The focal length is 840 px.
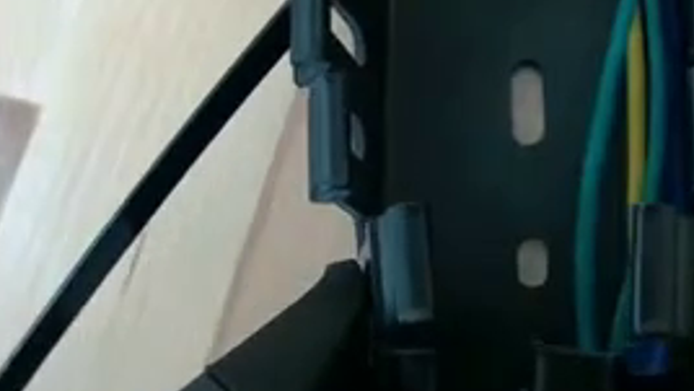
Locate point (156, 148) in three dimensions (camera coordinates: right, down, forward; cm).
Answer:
(-3.4, -0.9, 15.5)

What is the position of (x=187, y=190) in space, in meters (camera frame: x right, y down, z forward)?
(-0.028, -0.001, 0.151)

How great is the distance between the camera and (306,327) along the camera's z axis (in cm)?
8.7

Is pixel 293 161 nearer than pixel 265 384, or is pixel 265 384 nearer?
pixel 265 384

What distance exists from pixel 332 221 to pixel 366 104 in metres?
0.04

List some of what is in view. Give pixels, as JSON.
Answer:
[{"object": "cables", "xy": [625, 24]}, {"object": "thin black zip tie", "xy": [146, 200]}, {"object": "black slotted plastic cable duct", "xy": [498, 24]}]

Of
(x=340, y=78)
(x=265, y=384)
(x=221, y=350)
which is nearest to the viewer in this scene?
(x=265, y=384)

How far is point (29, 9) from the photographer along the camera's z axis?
16.7 centimetres

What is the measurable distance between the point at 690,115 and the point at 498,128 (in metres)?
0.03

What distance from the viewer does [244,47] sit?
6.02 inches

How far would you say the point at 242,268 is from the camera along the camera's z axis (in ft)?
0.48

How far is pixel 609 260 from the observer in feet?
0.32

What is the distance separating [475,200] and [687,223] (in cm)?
2.9

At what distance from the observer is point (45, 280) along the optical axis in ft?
0.51

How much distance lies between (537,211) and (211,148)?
0.224 ft

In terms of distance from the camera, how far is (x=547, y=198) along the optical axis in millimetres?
103

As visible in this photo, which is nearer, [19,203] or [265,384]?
[265,384]

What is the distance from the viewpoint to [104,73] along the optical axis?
0.16 m
